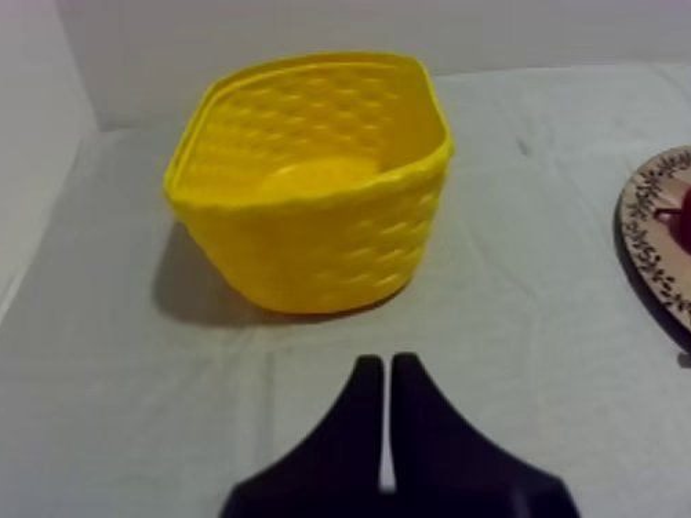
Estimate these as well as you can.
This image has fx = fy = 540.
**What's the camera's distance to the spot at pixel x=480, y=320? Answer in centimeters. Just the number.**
36

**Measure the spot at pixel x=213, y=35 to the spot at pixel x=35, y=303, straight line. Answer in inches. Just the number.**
16

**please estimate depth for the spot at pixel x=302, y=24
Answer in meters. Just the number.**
0.63

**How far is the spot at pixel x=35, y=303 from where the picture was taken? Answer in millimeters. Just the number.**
445

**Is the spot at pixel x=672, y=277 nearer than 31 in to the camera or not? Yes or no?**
yes

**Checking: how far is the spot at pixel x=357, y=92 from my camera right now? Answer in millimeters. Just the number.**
492

